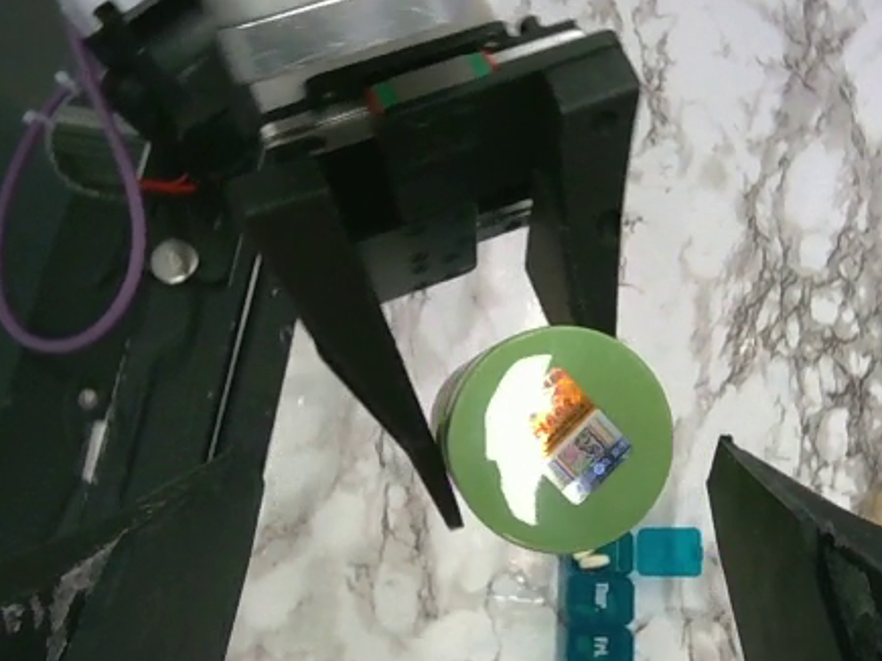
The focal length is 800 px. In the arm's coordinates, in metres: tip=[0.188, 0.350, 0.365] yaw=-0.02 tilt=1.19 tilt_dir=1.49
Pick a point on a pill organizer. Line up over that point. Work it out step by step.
Pill organizer: pixel (607, 637)
Where the gripper would land: (473, 489)
Gap right in the image ~ 0.105 m
Gap up in the image ~ -0.035 m
Image right, in the arm's axes = (cos(yaw), sin(yaw)) = (cos(-0.02), sin(-0.02)) = (1.000, -0.020)
Image up, in the arm's axes = (-sin(yaw), cos(yaw)) = (0.020, 1.000)
Move = gap right * image right + gap up * image up = 0.105 * (1.000, -0.020) + (-0.035) * (0.020, 1.000) = (0.104, -0.037) m
New position = tip + move = (0.188, 0.350) + (0.104, -0.037) = (0.292, 0.313) m
Length of the move = sqrt(0.104**2 + (-0.037)**2) = 0.110 m
Lined up before the move (within 0.02 m)? 0.110 >= 0.02, so no
